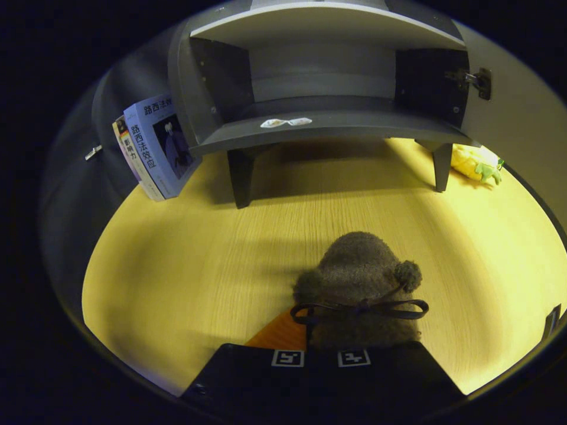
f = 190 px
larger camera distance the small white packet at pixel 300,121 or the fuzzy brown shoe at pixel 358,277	the small white packet
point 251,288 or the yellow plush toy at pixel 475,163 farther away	the yellow plush toy at pixel 475,163
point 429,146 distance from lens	8.6 inches
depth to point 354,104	10.5 inches
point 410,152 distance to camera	14.5 inches
